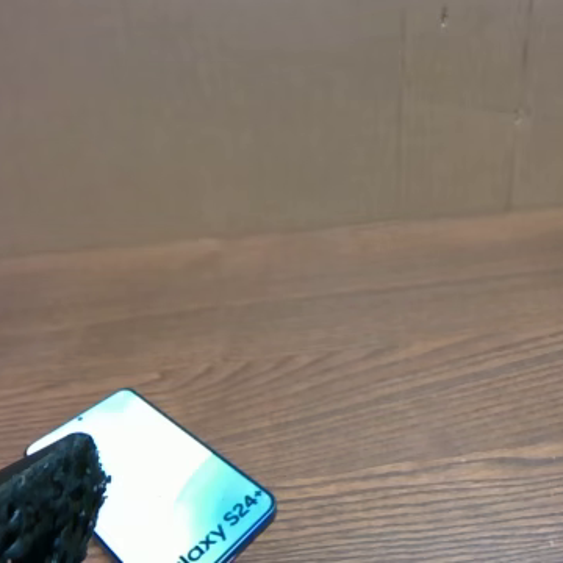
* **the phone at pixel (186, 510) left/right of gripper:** left
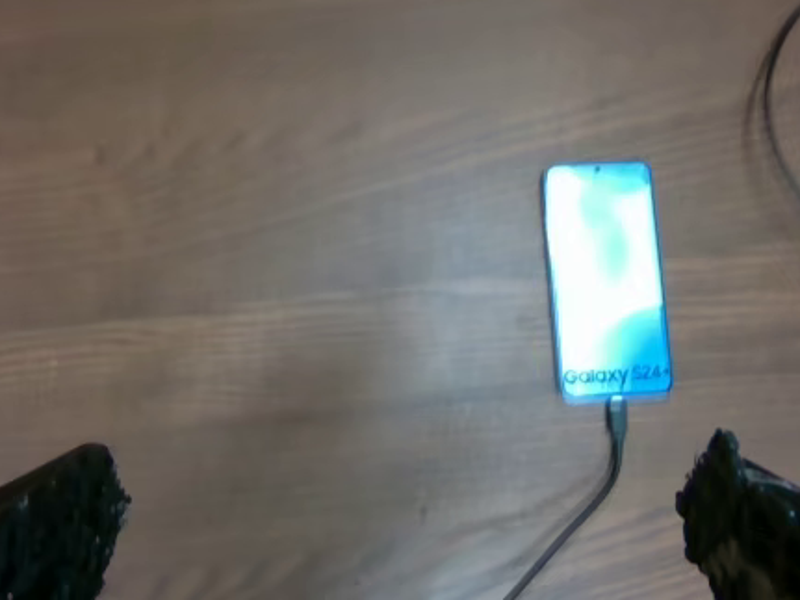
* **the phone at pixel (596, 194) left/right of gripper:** right
